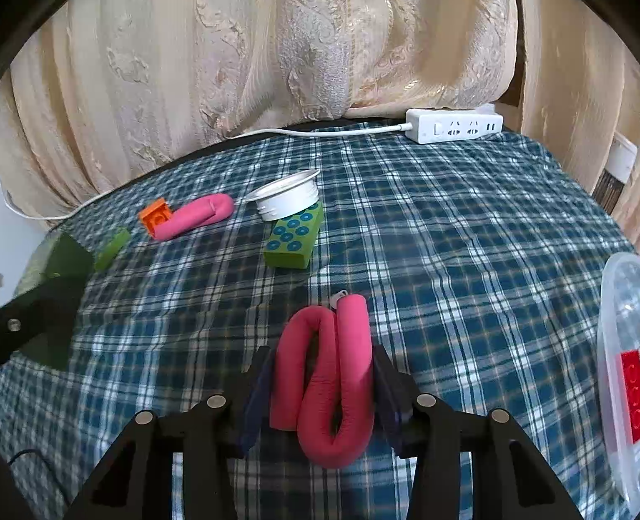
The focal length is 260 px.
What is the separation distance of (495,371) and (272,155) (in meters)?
0.329

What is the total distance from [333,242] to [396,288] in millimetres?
58

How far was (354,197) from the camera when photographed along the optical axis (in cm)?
22.2

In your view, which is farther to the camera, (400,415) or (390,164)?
(390,164)

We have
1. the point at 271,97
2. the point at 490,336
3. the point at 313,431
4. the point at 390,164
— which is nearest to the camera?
the point at 313,431

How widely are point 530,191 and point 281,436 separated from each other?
321mm

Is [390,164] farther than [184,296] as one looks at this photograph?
Yes

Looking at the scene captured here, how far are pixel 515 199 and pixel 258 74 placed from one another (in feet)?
1.178

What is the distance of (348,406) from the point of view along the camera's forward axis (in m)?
0.089

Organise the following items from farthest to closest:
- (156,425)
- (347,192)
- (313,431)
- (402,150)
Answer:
(402,150)
(347,192)
(313,431)
(156,425)

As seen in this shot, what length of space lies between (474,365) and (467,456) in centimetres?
4.9

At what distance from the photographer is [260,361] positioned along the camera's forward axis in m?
0.099

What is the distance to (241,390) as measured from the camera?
0.078 meters

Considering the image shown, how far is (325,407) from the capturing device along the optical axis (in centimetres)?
9.1

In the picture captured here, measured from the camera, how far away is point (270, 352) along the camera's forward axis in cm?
10.7

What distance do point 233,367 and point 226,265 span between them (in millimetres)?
83

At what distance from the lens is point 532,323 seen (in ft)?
0.379

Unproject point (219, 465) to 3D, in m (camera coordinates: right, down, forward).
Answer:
(-0.027, 0.052, 0.047)

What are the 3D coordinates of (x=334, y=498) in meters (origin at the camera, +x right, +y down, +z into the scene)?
(0.006, 0.104, 0.076)

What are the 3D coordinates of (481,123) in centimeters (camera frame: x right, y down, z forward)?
(23.9, -21.4, 29.2)

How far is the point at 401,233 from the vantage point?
0.183 meters

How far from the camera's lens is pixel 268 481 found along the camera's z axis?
0.277ft

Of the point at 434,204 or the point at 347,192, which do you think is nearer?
the point at 434,204
